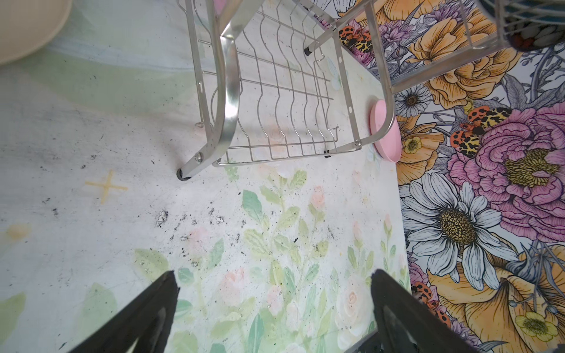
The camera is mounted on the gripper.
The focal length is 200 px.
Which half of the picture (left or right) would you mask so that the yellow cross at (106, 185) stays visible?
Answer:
right
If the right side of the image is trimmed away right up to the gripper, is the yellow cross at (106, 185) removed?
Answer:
no
